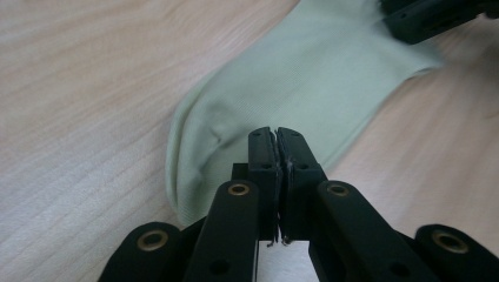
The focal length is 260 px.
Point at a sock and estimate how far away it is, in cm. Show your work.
Pixel: (311, 80)
Endpoints: (242, 54), (330, 165)
Span in pixels = √((330 - 242)² + (165 - 54)²) = 142 px
Actual span ≈ 7.7 cm
Distance = focal length × actual span / span in pixels = 260 × 7.7 / 142 = 14.1 cm
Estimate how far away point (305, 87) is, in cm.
13.8
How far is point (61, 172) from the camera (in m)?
0.109
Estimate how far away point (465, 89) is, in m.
0.172
